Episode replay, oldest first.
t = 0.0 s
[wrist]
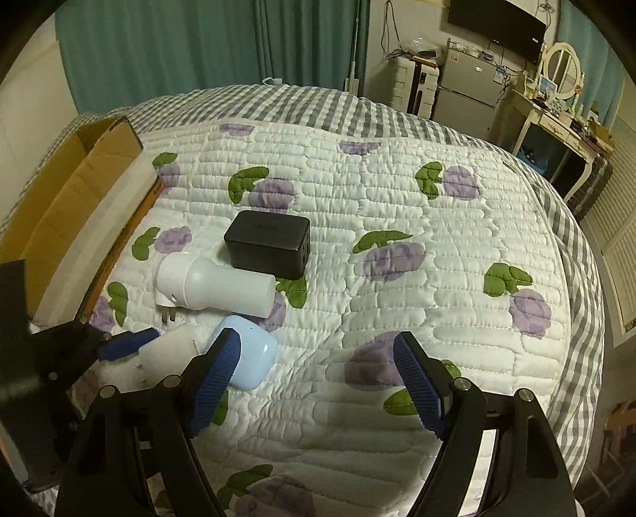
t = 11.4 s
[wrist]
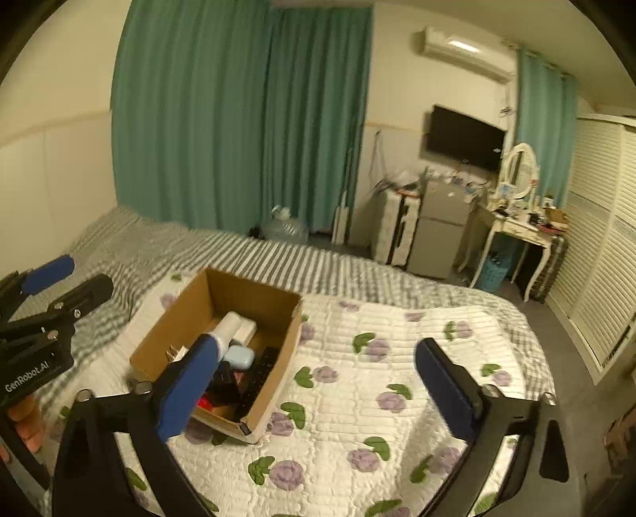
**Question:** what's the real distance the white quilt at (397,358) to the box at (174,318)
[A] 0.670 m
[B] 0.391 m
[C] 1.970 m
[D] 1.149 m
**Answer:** [B]

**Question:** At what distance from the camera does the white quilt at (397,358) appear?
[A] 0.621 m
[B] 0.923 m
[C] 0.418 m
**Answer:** [C]

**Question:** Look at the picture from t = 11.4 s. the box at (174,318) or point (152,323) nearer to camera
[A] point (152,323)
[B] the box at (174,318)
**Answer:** [B]

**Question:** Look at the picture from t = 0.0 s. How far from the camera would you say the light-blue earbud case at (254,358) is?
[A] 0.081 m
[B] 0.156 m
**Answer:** [B]

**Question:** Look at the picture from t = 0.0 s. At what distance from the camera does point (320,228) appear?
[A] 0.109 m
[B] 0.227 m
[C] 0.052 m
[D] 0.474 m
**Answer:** [B]

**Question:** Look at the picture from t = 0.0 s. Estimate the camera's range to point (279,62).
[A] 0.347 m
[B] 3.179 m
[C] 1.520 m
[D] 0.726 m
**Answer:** [C]

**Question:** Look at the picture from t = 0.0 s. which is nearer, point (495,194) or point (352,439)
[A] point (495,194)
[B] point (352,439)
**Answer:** [B]

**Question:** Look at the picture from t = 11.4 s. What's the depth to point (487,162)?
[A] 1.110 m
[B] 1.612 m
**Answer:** [B]

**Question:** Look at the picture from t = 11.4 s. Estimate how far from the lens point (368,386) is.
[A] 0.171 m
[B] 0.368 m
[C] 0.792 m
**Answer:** [B]

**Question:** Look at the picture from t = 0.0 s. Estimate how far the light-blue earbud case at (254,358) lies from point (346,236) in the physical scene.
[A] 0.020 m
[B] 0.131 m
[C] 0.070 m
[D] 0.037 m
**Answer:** [B]

